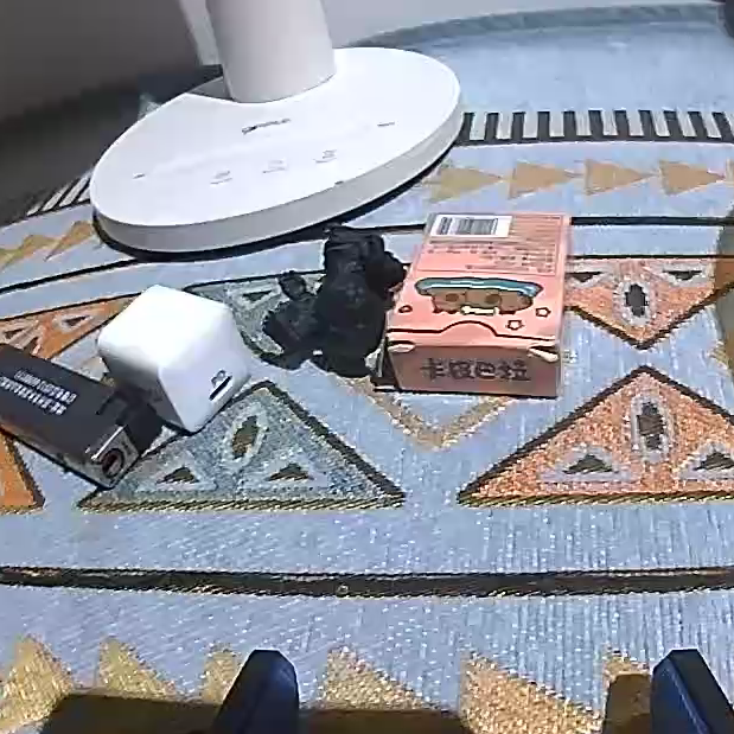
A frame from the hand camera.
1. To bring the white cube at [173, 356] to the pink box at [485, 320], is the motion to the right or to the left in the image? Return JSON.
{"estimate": "right"}
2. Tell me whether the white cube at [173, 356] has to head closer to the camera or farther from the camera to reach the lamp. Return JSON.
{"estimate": "farther"}
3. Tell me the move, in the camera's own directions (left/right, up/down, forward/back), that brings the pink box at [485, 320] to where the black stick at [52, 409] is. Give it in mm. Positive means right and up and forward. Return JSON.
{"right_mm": -117, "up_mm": -18, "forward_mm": 11}
